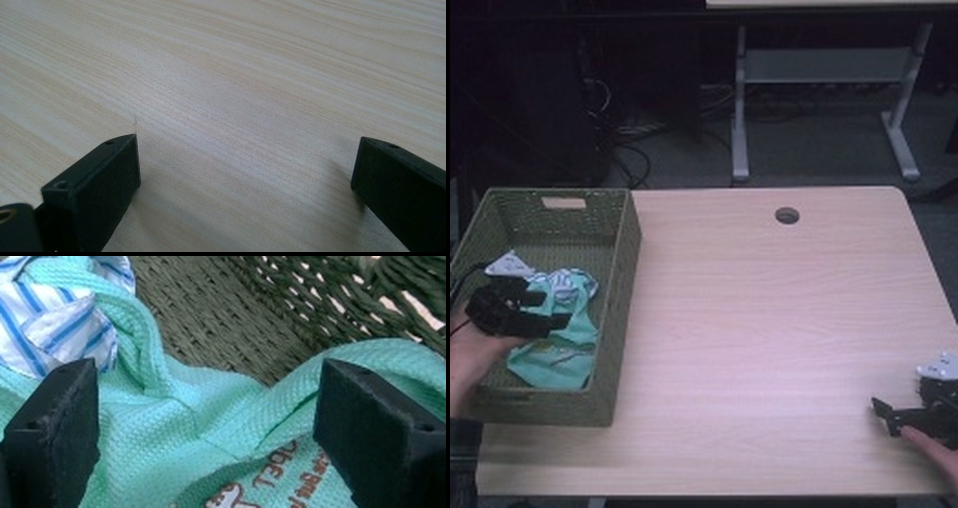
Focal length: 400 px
**Question:** The mint-green garment @ (188, 445) from the point at (106, 298), distance?
**Answer:** ~7.3 centimetres

**Question:** camera to the mint-green garment @ (188, 445) distance pls
**Answer:** ~16.5 centimetres

**Question:** Am I right that the point at (114, 298) is closer to the camera than the point at (218, 260), or not? Yes or no?
**Answer:** yes

**Question:** Which of these two is further from the camera: the point at (344, 463), the point at (110, 384)?
**Answer:** the point at (110, 384)

